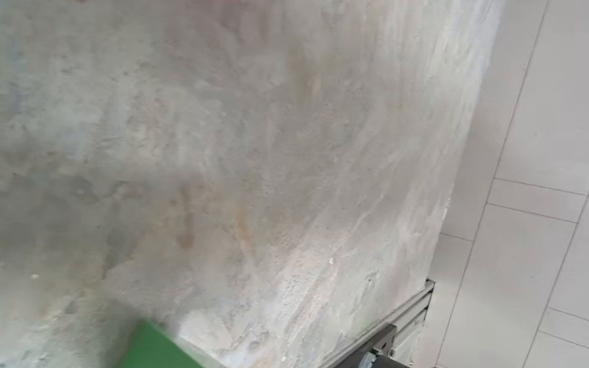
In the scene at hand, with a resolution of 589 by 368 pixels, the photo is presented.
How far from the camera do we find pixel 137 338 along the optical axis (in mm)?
157

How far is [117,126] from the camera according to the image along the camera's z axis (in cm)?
14.0

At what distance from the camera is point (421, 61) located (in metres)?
0.374

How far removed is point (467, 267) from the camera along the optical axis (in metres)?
0.710

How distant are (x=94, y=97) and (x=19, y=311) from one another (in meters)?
0.068

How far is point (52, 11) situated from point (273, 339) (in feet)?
0.689

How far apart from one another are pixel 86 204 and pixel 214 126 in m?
0.064

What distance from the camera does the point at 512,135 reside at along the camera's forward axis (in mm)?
681

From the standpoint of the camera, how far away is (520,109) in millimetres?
677

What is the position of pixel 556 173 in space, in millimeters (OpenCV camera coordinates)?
(388, -8, 653)

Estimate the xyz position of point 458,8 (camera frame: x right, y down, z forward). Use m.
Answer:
(0.150, -0.147, 0.427)

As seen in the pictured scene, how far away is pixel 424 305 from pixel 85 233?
61.4cm

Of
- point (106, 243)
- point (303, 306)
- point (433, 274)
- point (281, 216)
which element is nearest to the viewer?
point (106, 243)

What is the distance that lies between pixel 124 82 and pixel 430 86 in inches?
12.91

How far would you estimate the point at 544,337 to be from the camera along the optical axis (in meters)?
0.654

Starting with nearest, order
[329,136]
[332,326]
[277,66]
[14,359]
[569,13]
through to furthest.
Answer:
[14,359]
[277,66]
[329,136]
[332,326]
[569,13]

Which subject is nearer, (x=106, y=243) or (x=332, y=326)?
(x=106, y=243)

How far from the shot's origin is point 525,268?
66.9 cm

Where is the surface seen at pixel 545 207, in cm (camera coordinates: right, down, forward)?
(38.0, 3.9, 65.8)

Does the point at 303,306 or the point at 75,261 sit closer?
the point at 75,261

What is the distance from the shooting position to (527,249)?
0.669 meters

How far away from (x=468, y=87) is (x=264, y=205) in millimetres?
396

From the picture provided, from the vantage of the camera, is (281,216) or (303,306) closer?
(281,216)
